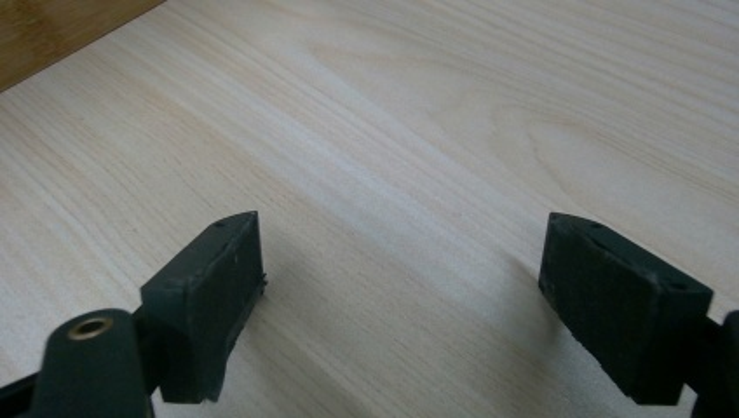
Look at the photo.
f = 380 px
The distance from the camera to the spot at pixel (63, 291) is 103 mm.
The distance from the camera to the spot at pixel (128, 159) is 125 mm.
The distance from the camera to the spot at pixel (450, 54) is 151 mm.
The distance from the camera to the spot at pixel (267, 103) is 138 mm.
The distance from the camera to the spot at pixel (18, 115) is 135 mm.
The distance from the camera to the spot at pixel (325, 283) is 104 mm.
